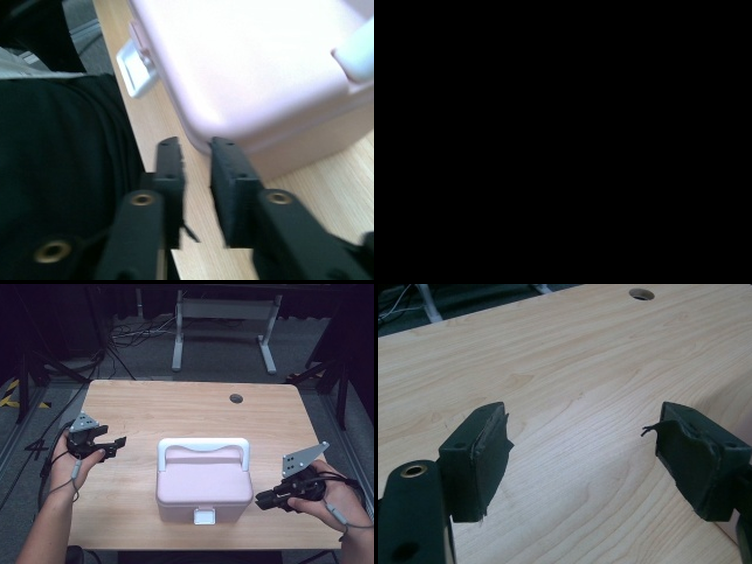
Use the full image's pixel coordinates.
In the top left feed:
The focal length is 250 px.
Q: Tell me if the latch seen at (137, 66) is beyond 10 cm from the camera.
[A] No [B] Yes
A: B
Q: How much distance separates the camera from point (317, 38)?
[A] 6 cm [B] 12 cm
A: B
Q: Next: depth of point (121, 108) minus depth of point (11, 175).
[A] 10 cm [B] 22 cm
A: A
